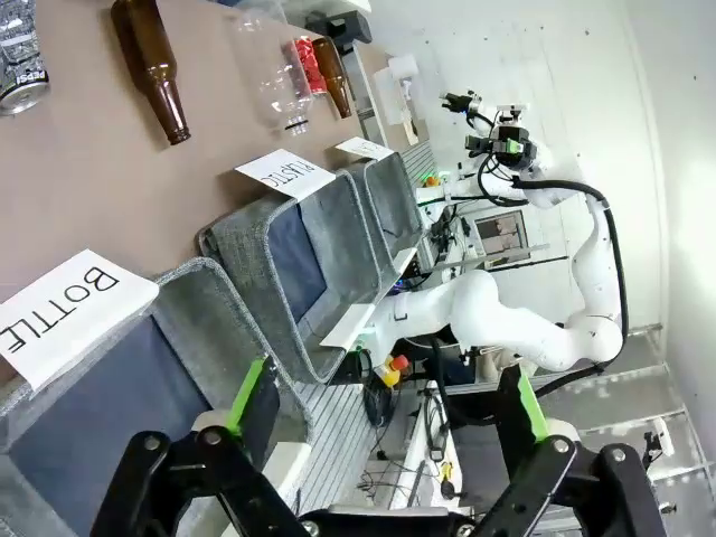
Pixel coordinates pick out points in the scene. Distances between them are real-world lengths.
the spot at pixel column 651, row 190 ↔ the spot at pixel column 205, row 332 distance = 3.7 meters
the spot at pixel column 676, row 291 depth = 2.9 meters
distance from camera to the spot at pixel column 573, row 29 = 2.5 meters
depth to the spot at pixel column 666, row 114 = 2.4 meters
